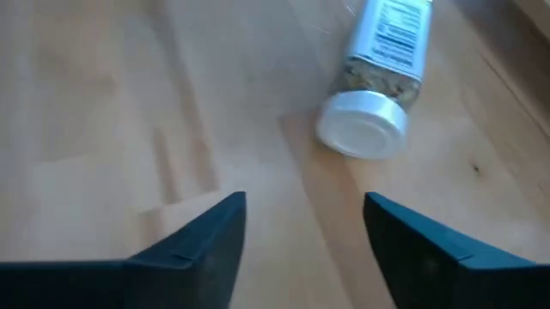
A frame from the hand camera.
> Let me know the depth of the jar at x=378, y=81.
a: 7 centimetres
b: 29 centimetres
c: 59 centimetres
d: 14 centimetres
d
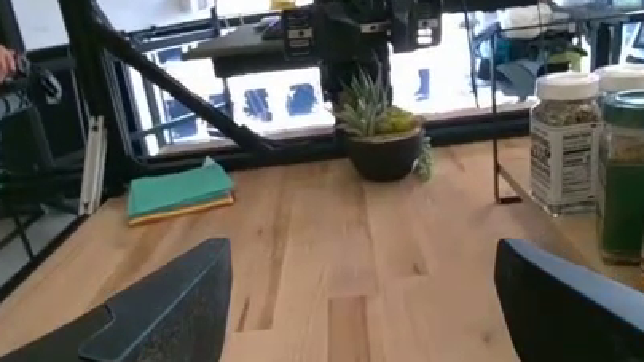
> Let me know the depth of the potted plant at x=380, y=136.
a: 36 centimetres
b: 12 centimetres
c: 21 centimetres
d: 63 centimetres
d
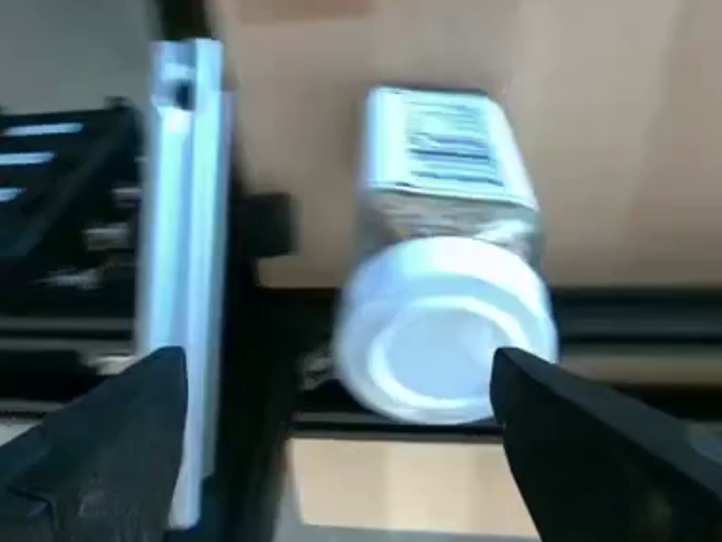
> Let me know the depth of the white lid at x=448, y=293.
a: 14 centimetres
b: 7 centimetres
a
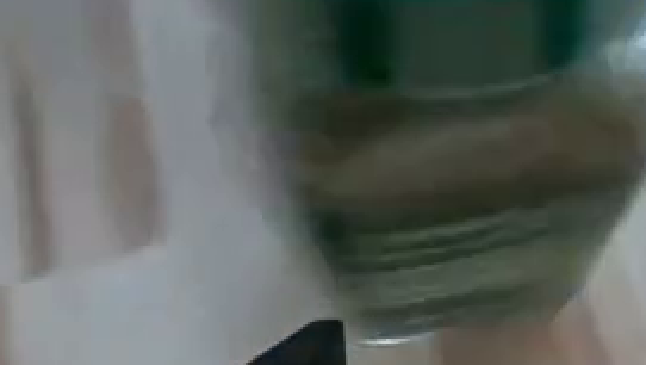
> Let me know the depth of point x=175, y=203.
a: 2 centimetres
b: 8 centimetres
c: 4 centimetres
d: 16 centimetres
d
